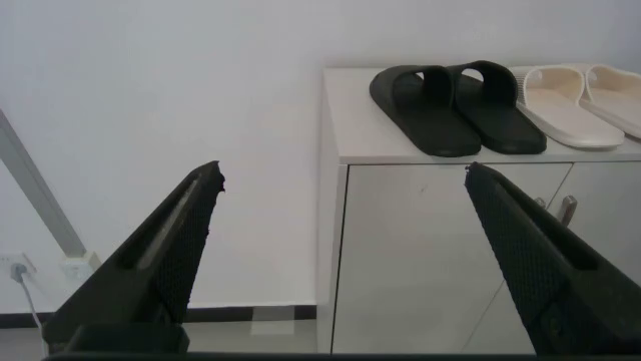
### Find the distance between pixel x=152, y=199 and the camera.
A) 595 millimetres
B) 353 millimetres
A)

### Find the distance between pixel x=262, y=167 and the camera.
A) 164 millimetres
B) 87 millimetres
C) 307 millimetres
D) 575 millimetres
D)

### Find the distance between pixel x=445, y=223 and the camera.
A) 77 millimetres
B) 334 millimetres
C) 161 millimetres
B)

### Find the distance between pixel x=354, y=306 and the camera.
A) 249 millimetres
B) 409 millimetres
B)

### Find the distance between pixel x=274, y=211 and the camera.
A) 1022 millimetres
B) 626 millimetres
B)

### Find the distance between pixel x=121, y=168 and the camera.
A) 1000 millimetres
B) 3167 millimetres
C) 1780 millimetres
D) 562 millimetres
D)

